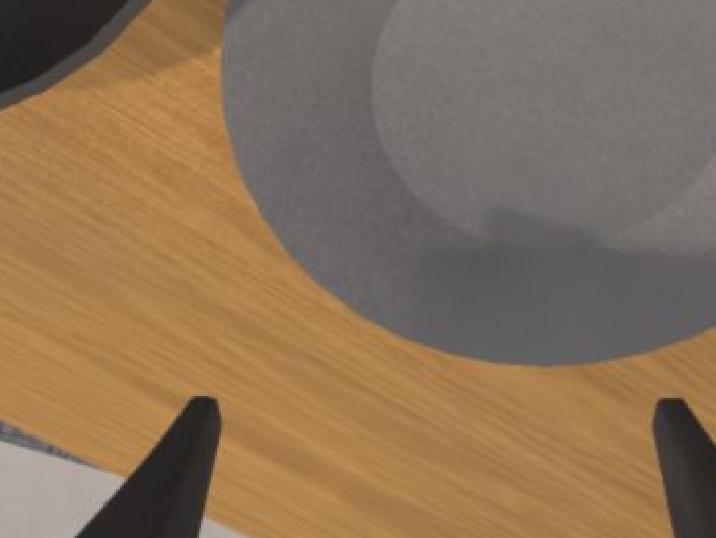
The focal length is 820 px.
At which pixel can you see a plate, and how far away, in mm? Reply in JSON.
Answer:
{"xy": [564, 49], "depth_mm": 201}

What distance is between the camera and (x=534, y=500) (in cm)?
30.9

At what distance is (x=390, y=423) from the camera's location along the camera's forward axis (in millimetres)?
293

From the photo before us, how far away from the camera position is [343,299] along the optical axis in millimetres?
244

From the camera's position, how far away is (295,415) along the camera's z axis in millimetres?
296

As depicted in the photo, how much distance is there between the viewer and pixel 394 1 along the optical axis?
0.652ft

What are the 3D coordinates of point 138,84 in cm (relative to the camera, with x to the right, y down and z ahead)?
(-5.9, -5.1, 22.7)

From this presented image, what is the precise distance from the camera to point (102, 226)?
0.257m

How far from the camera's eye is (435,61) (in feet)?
0.681

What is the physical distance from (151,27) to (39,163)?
58mm

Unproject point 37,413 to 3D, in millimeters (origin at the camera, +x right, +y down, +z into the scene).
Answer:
(-112, 50, 309)

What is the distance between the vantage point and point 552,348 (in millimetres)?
247
